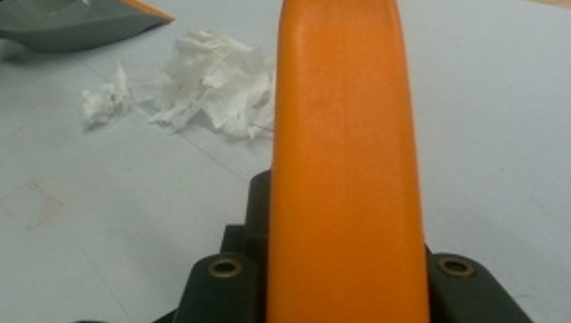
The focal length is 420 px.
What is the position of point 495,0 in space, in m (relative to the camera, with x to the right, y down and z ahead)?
(0.186, -0.142, 0.376)

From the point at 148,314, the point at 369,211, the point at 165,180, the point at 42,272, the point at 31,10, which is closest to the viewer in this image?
the point at 369,211

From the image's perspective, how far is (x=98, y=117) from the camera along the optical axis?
0.308m

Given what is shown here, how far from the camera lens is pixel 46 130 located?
1.014ft

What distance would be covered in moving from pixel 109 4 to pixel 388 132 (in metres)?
0.474

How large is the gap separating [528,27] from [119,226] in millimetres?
334

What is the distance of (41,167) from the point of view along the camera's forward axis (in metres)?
0.277

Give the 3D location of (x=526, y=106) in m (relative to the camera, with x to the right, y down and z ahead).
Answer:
(0.151, -0.034, 0.263)

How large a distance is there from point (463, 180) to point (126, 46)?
0.326m

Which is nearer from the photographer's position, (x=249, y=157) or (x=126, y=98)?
(x=249, y=157)

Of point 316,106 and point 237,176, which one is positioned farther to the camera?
point 237,176

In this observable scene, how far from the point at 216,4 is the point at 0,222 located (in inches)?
12.00

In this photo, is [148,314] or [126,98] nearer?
[148,314]

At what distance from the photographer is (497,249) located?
18.9cm

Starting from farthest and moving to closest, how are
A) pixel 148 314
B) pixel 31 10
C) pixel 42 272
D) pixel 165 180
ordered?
pixel 31 10 → pixel 165 180 → pixel 42 272 → pixel 148 314

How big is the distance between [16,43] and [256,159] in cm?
34.4

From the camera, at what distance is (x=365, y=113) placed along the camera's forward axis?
7.5cm

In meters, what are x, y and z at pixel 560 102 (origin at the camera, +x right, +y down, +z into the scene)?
(0.171, -0.037, 0.262)

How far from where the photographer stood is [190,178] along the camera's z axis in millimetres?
251

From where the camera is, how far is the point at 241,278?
0.075 meters

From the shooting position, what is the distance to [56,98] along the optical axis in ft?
1.126

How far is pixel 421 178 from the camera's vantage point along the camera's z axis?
0.748 ft

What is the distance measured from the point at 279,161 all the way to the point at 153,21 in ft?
1.279
